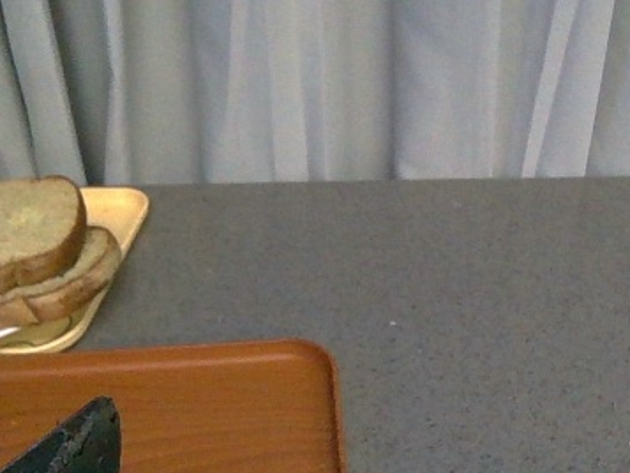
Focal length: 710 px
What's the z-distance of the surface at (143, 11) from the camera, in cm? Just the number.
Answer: 61.1
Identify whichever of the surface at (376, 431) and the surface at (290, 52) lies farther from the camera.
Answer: surface at (290, 52)
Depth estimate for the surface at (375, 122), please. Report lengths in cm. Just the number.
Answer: 66.4
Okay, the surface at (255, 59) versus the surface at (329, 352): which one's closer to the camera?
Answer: surface at (329, 352)
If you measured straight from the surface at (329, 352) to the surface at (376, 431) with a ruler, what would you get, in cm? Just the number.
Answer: 7.8
